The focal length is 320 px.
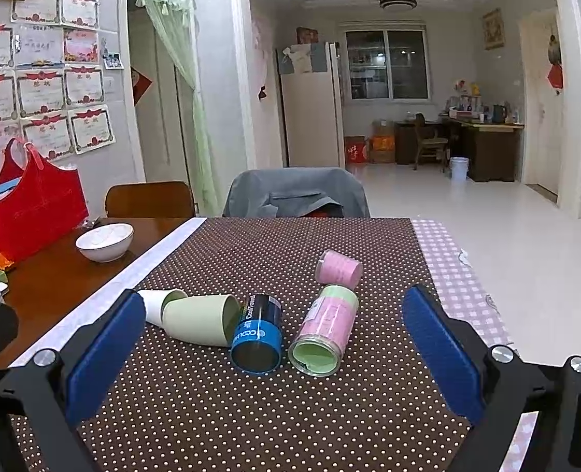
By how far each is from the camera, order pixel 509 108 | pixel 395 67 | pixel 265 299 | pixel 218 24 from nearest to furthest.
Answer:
1. pixel 265 299
2. pixel 218 24
3. pixel 509 108
4. pixel 395 67

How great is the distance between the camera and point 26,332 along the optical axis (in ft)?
1.46

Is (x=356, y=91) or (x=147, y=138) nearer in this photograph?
(x=147, y=138)

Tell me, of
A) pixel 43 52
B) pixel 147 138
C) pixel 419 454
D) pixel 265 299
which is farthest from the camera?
pixel 147 138

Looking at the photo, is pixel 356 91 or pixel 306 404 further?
pixel 356 91

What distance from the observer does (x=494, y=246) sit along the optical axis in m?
2.00

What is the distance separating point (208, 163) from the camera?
2523mm

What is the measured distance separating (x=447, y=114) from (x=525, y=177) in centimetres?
169.2

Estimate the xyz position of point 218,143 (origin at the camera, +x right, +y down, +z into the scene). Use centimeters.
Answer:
(-58.8, -75.6, 251.3)

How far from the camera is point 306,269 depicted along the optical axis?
0.66 m

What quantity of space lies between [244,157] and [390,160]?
2797mm

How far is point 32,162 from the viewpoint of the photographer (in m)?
0.75

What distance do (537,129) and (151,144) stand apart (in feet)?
13.80

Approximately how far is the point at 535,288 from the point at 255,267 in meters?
1.75

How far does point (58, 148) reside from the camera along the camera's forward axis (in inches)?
41.65

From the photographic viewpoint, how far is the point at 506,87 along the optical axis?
3151 mm

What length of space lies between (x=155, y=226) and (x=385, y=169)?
12.389ft

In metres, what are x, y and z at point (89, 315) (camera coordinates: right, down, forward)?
(-0.381, 0.164, 0.517)

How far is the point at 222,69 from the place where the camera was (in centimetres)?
227.2

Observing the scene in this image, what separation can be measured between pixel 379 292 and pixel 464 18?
5.23 metres

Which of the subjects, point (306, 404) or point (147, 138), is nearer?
point (306, 404)

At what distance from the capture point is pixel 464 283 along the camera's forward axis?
0.54m

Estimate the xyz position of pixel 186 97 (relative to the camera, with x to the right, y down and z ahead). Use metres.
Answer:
(-0.839, -1.107, 2.311)
